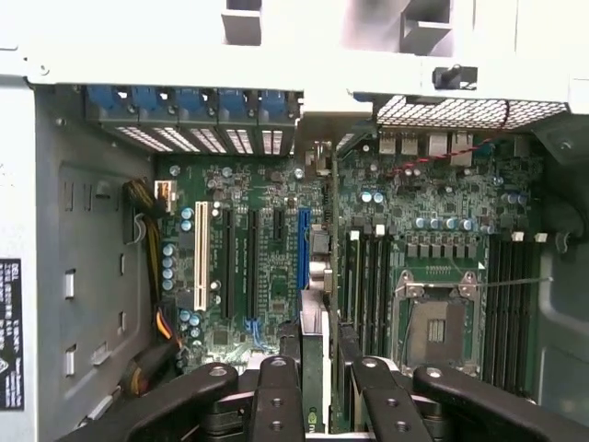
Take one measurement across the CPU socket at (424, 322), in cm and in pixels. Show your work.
Physical span ≈ 7.8 cm
Edge pixels: (393, 322), (482, 323)
Span in pixels = √((482 − 393)² + (323 − 322)²) = 89 px
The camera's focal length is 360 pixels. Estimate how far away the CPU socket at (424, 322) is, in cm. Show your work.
Distance from the camera = focal length × physical span / span in pixels = 360 × 7.8 / 89 = 31.6 cm
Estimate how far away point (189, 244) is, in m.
0.288
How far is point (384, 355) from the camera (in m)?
0.300
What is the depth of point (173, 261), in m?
0.290
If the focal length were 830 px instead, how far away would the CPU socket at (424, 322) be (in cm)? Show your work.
Distance from the camera = focal length × physical span / span in pixels = 830 × 7.8 / 89 = 72.7 cm
